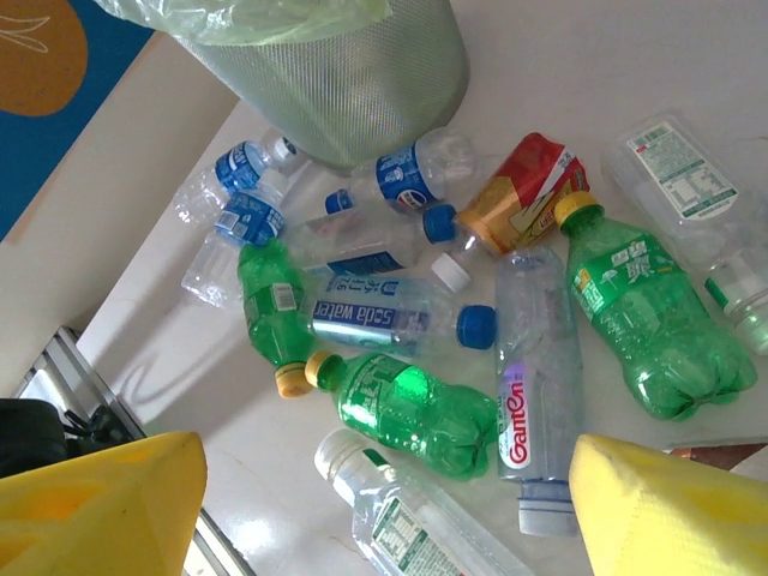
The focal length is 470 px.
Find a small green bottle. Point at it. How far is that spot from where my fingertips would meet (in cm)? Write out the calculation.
Where the fingertips would meet: at (388, 456), depth ≈ 9.4 cm
Small green bottle: at (273, 293), depth ≈ 42.5 cm
Forward = object depth - fingertip depth = 42.5 - 9.4 = 33.1 cm
Right of the fingertips ≈ -9.9 cm
Down from the fingertips ≈ -2.9 cm
Total distance = √(forward² + right² + down²) = √(33.1² + (-9.9)² + (-2.9)²) = 34.7 cm
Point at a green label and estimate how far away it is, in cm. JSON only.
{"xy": [619, 270], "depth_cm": 28.1}
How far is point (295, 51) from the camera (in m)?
0.35
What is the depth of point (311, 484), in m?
0.39
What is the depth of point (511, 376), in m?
0.29
